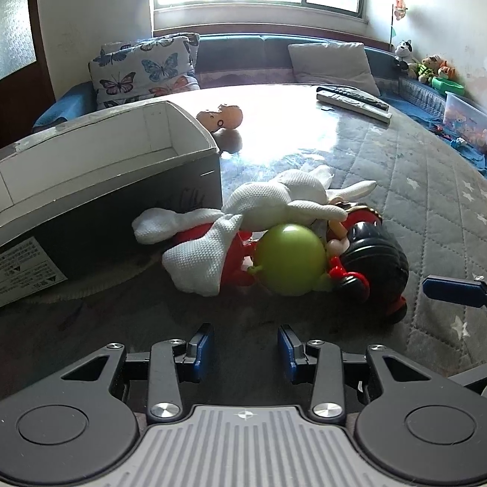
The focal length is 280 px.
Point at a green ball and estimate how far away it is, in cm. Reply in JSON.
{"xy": [289, 256], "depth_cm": 16.9}
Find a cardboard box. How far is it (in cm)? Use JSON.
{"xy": [45, 214], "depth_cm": 14.9}
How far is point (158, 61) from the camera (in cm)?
119.2
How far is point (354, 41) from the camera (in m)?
1.745
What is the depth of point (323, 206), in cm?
18.6
